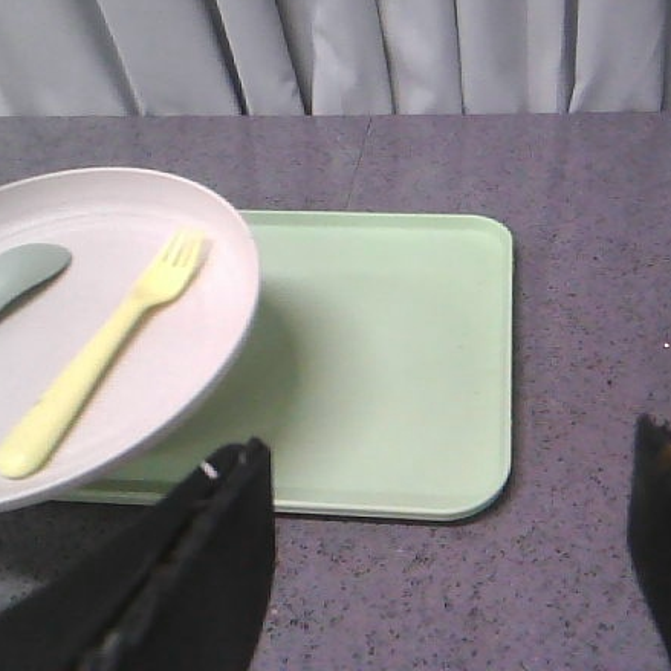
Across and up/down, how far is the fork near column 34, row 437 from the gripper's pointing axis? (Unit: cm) left: 19.5cm; down: 12.4cm
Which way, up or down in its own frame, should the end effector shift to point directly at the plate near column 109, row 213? down
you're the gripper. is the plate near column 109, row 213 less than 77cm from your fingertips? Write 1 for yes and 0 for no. 1
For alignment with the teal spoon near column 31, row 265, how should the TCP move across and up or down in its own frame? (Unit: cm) left: 24.2cm; down: 7.4cm
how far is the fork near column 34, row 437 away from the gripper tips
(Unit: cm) 31.5cm
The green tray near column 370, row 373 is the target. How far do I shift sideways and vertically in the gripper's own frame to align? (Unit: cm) left: 4.2cm; down: 13.7cm
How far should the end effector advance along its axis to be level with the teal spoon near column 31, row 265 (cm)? 32.4cm
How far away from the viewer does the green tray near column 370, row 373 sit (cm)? 45.2cm
